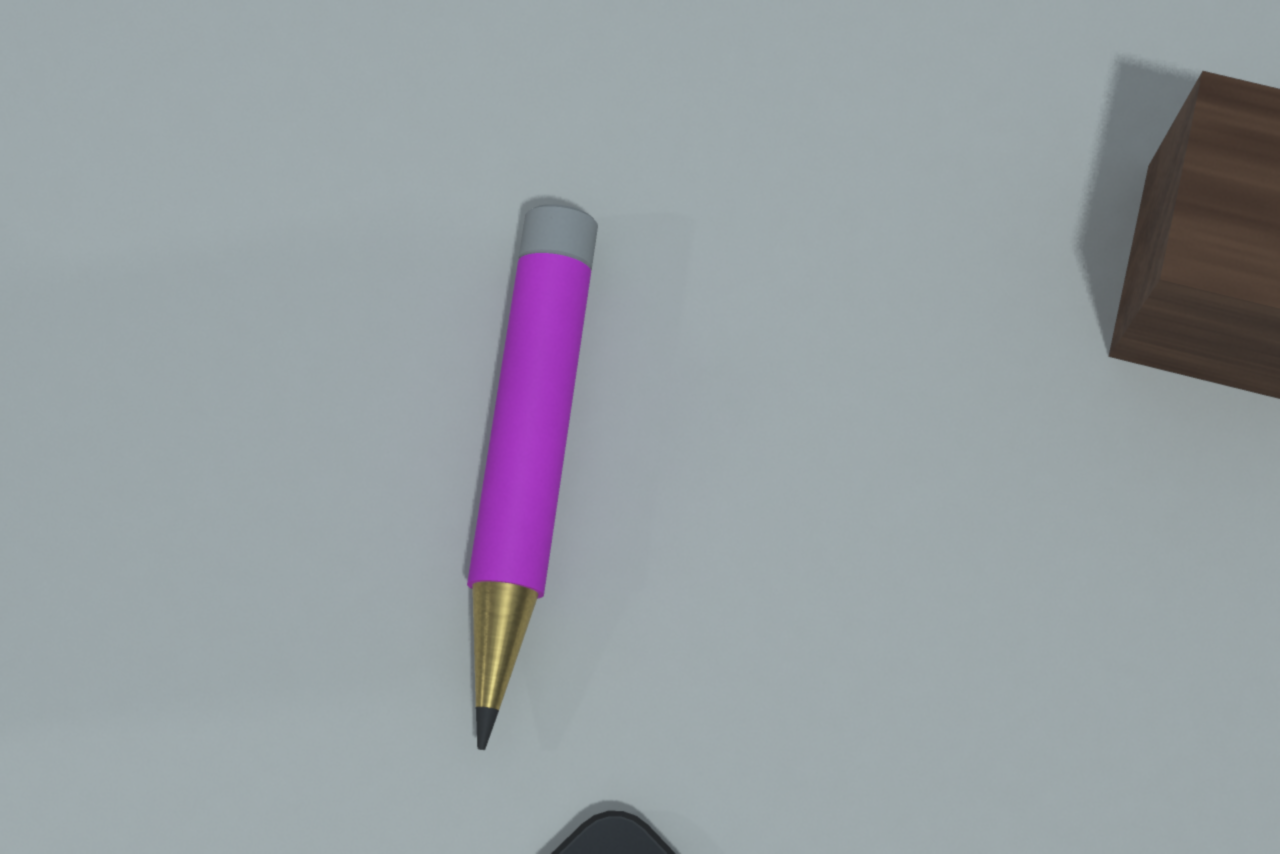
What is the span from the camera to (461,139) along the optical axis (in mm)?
543

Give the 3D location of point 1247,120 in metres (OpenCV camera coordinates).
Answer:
(0.142, -0.071, 0.485)

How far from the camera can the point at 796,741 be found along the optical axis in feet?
1.63

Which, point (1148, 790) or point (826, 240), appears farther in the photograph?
point (826, 240)

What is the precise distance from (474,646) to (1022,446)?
0.475 feet

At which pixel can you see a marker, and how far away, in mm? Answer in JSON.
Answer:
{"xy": [527, 444], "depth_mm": 499}

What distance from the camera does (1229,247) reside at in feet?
1.56

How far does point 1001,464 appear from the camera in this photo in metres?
0.52

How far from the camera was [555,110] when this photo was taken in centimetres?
54.5

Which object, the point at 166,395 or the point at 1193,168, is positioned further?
the point at 166,395

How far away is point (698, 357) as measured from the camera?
1.724 ft

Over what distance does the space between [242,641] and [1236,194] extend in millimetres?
257

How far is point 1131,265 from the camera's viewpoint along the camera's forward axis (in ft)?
1.72

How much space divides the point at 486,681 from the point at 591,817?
4.0 cm

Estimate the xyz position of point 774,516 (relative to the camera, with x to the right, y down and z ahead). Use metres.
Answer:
(0.033, 0.022, 0.513)

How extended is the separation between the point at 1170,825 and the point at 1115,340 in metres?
0.12

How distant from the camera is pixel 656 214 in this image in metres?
0.54
